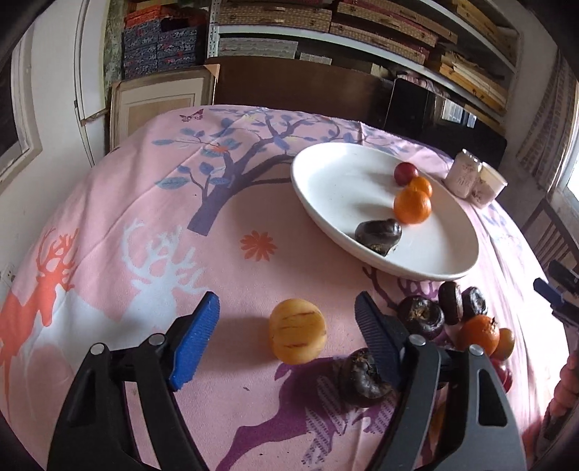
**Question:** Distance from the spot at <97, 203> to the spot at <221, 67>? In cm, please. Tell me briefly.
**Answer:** Somewhere around 102.6 centimetres.

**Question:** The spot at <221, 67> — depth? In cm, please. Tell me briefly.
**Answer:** 82.3 centimetres from the camera.

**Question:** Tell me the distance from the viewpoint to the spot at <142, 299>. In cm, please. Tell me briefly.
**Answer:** 14.1 centimetres from the camera.

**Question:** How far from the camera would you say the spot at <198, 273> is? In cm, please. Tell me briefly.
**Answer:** Somewhere near 16.9 centimetres.

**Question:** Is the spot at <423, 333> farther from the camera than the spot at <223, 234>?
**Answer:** no

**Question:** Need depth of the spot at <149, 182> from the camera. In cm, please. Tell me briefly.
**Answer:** Maybe 23.1 centimetres.

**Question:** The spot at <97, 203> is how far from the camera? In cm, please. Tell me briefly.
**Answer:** About 18.7 centimetres from the camera.

